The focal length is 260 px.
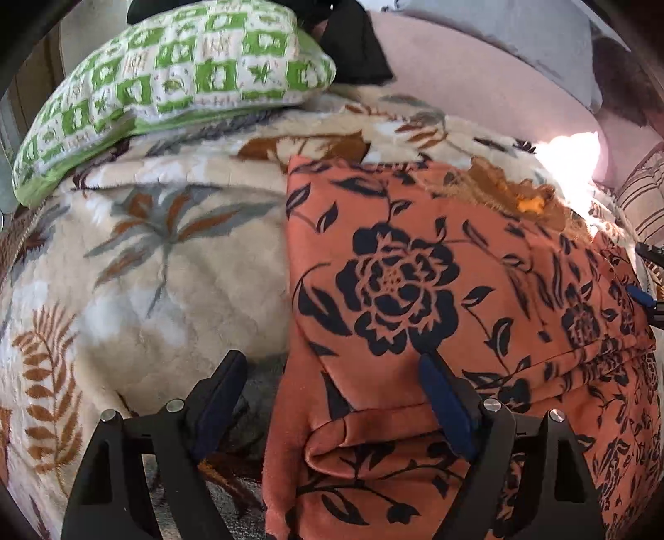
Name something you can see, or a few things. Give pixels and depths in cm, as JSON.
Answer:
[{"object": "blanket", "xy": [145, 258], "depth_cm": 14.4}, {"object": "bed", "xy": [145, 290], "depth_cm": 13.2}, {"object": "garment", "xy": [436, 290], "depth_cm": 12.7}]

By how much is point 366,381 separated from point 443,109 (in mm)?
411

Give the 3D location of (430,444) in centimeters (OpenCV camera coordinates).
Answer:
(4.3, 6.9, 8.9)

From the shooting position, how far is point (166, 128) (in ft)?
0.708

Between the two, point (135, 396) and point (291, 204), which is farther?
point (291, 204)

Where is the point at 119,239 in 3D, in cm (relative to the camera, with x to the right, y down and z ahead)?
(-17.1, -3.7, 15.1)

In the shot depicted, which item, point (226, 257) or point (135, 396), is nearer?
point (135, 396)

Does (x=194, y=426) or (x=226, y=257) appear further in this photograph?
(x=226, y=257)

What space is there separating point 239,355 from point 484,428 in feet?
0.330

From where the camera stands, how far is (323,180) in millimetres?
160

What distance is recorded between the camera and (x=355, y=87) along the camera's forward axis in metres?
0.284

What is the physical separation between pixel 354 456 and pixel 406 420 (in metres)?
0.027

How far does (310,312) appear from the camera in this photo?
11.9 cm

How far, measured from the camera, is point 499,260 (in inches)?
5.57

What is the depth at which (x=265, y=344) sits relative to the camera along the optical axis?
12.6 cm

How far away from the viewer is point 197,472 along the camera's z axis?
0.147 feet

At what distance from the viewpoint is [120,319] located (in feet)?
0.391

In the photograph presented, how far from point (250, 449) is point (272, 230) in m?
0.134
